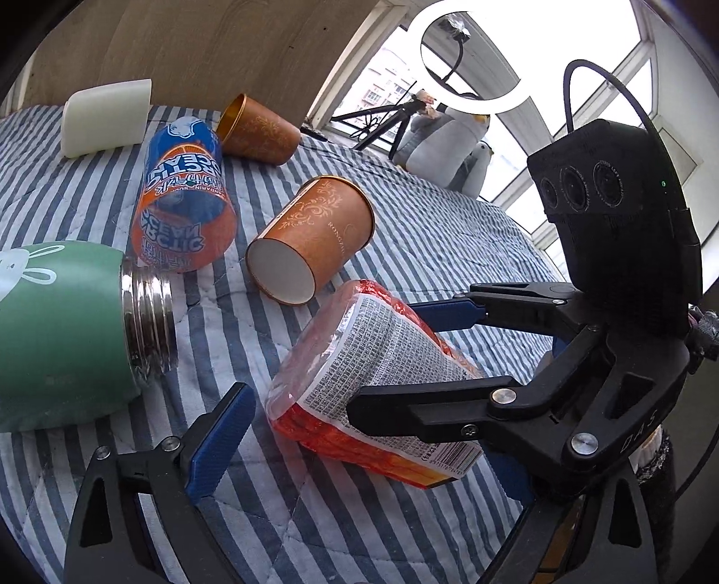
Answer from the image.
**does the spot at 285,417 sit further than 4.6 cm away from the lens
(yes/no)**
Yes.

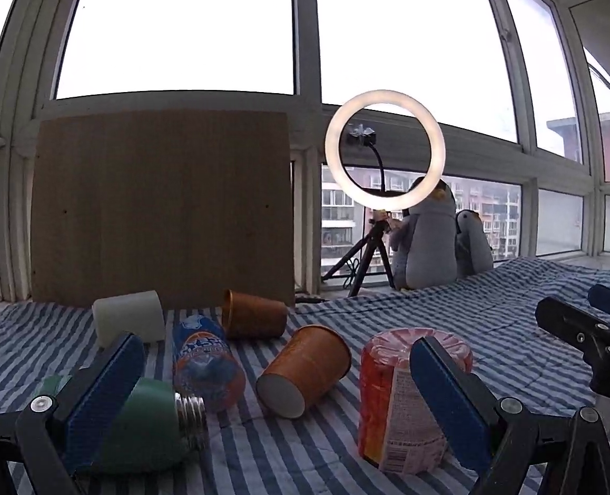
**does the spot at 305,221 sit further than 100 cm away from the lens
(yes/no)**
No.

